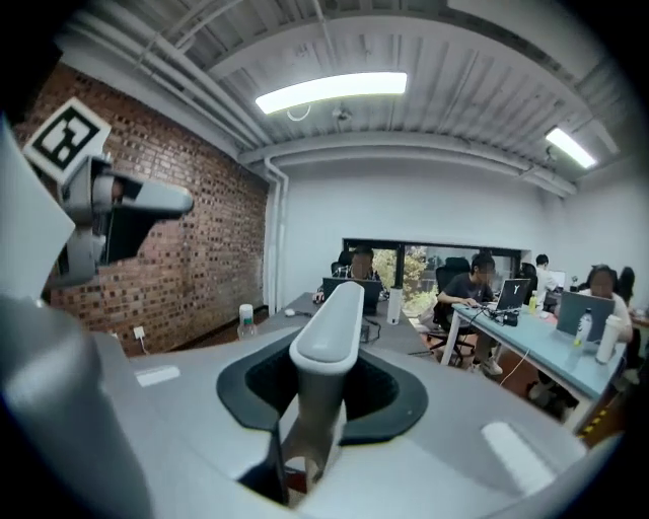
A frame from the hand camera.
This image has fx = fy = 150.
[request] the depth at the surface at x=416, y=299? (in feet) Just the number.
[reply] 7.1
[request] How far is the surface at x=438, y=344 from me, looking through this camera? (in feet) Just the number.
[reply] 4.4
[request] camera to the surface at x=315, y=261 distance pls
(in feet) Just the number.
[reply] 7.7
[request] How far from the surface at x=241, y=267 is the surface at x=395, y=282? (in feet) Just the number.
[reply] 7.6
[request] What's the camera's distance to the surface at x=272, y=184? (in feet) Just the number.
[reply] 8.2
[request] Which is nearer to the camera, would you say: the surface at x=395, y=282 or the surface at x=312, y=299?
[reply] surface at x=312, y=299
